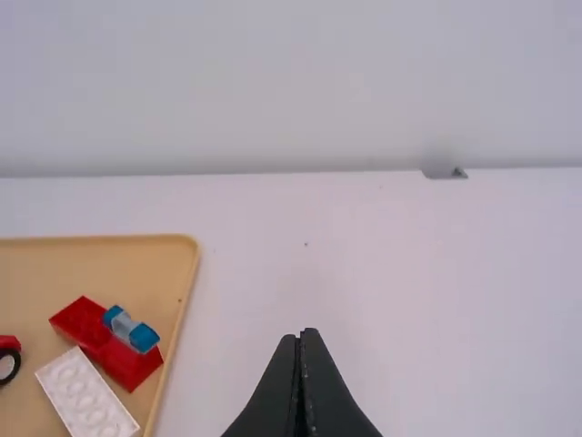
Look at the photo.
Judging from the image, how far is pixel 464,247 from the white brick at 87,393?
A. 38.2 cm
B. 105.4 cm
C. 63.5 cm
D. 23.0 cm
A. 38.2 cm
Quick one: depth of pixel 492,259?
A. 20.1 cm
B. 10.5 cm
C. 5.4 cm
D. 38.5 cm
D. 38.5 cm
Would you say the white brick at 87,393 or pixel 464,247 is farther from the camera?
A. pixel 464,247
B. the white brick at 87,393
A. pixel 464,247
Is pixel 104,44 in front of pixel 368,283, as seen from the camera?
A. Yes
B. No
B. No
What's the depth of pixel 248,199 in this frame?
A. 14.8 cm
B. 48.3 cm
C. 26.8 cm
D. 87.0 cm
B. 48.3 cm
camera to pixel 344,102 distance pls
A. 52.8 cm
B. 12.8 cm
C. 32.9 cm
D. 20.5 cm
A. 52.8 cm
